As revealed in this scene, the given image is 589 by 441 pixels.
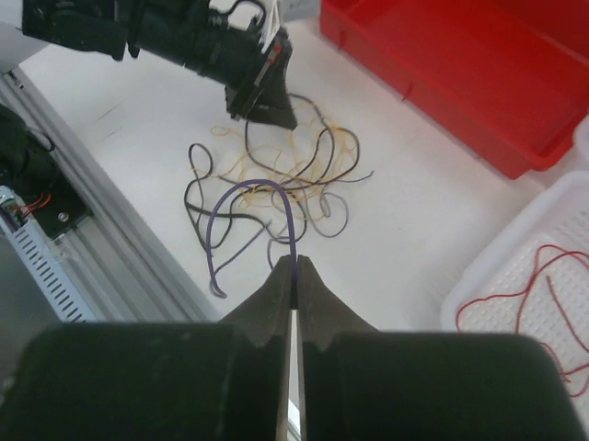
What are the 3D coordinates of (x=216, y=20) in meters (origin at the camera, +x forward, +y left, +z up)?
(0.331, 0.075, 0.183)

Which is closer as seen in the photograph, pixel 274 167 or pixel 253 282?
pixel 253 282

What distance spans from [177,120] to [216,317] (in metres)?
0.320

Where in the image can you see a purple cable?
[250, 182]

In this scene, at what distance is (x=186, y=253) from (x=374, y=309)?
10.66 inches

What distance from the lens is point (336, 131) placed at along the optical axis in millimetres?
566

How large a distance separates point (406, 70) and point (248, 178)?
27.7cm

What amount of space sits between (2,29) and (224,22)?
59.4 centimetres

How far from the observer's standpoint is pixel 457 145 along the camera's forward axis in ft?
1.816

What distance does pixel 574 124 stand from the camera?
1.743 feet

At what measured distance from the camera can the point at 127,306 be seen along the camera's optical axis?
1.581 ft

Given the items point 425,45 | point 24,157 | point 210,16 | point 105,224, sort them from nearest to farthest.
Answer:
point 210,16 → point 24,157 → point 105,224 → point 425,45

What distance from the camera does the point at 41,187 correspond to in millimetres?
521

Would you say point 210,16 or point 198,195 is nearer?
point 210,16

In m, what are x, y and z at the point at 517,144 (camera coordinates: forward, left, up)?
(0.456, -0.283, 0.093)

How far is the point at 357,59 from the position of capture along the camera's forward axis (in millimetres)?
595

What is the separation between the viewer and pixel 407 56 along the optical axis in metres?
0.613

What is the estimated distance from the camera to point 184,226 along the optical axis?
1.700 feet
